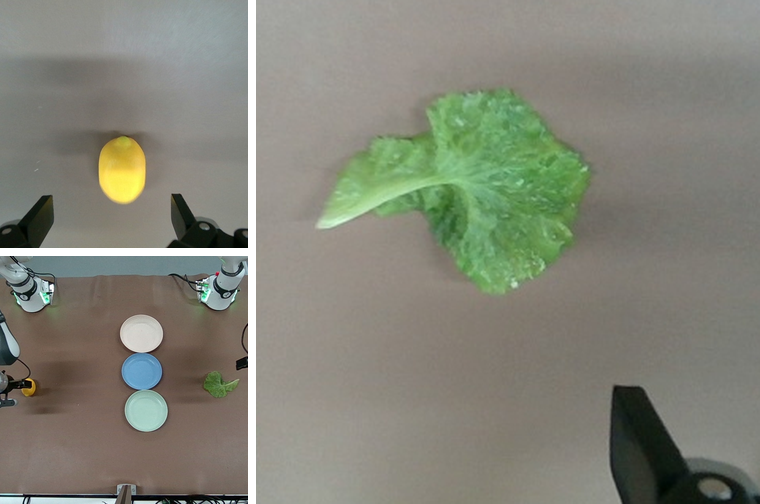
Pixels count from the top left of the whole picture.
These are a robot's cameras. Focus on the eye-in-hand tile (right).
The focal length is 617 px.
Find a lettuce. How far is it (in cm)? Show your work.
Location: (488, 184)
Edge pixels: (372, 143), (572, 220)
Apparent size = √((572 - 372)² + (220 - 143)²) = 214 px
True size ≈ 14.1 cm
Distance from the camera = focal length · true size / apparent size = 617 · 14.1 / 214 = 40.7 cm
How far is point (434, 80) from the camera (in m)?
0.389
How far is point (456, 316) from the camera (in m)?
0.436
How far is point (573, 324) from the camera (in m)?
0.443
